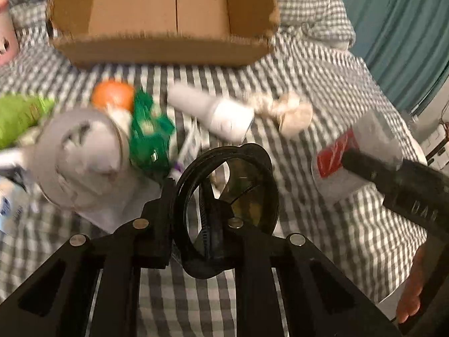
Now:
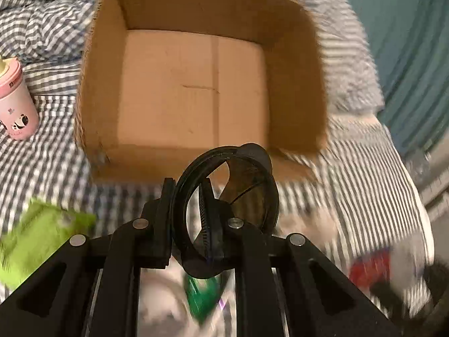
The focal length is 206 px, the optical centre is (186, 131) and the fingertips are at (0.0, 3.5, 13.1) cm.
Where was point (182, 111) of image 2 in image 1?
[146, 16]
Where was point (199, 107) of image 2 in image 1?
[162, 11]
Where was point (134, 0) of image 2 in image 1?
out of view
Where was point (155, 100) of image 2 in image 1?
[122, 10]
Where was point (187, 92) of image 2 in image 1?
[152, 2]
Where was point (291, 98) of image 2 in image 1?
out of view
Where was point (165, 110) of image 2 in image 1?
[131, 16]
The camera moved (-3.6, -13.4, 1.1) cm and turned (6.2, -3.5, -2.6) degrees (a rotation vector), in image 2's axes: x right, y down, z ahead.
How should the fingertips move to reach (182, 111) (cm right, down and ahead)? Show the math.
In image 1: (146, 16)
Lens distortion: too large to triangulate
Estimated depth ≈ 33.8 cm
Right of the camera = (x − centre x) × depth ÷ focal length = (182 − 186) × 33.8 ÷ 206 = -0.7 cm
Down from the camera = (y − centre y) × depth ÷ focal length = (111 − 131) × 33.8 ÷ 206 = -3.3 cm
From the fingertips = (right, down, depth) − fingertips = (-0.7, -3.3, 33.8) − (0.0, 3.5, 13.1) = (-0.7, -6.8, 20.7) cm
If I closed now, would that point be between the fingertips? no
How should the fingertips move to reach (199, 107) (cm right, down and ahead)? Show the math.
In image 1: (162, 11)
Lens distortion: too large to triangulate
Estimated depth ≈ 34.2 cm
Right of the camera = (x − centre x) × depth ÷ focal length = (199 − 186) × 34.2 ÷ 206 = 2.2 cm
Down from the camera = (y − centre y) × depth ÷ focal length = (107 − 131) × 34.2 ÷ 206 = -4.0 cm
From the fingertips = (right, down, depth) − fingertips = (2.2, -4.0, 34.2) − (0.0, 3.5, 13.1) = (2.2, -7.5, 21.1) cm
If I closed now, would that point be between the fingertips? no
